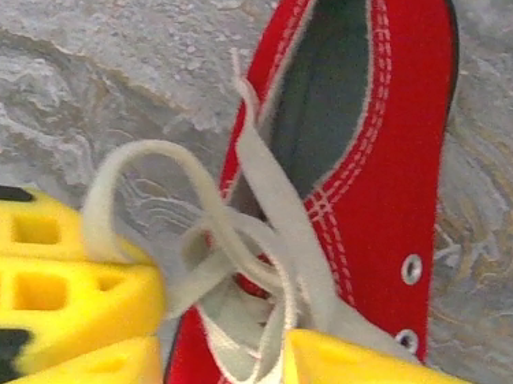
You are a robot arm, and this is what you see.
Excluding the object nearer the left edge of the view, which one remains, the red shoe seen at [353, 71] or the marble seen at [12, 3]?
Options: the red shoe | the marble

the red shoe

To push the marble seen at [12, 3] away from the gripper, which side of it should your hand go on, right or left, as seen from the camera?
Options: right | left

right

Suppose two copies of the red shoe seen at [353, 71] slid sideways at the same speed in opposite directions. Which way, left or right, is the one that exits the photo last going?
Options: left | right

left

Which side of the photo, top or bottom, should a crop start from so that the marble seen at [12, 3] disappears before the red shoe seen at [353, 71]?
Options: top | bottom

top

